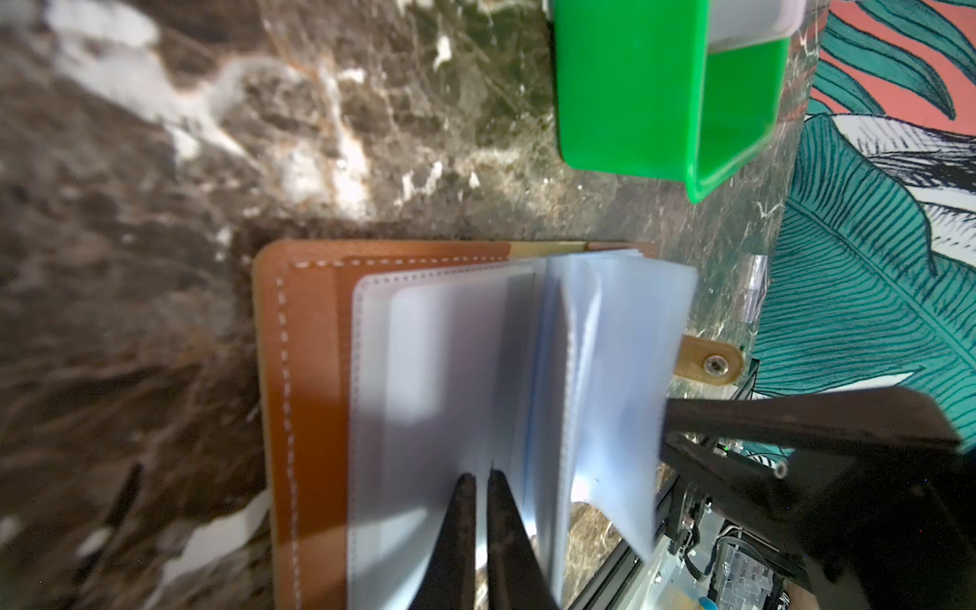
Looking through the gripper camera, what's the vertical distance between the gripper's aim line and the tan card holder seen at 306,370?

Up: 4.8 centimeters

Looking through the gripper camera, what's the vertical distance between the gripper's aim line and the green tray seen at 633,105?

Up: 8.9 centimeters

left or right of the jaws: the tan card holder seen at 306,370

Left

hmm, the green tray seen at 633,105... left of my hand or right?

Right

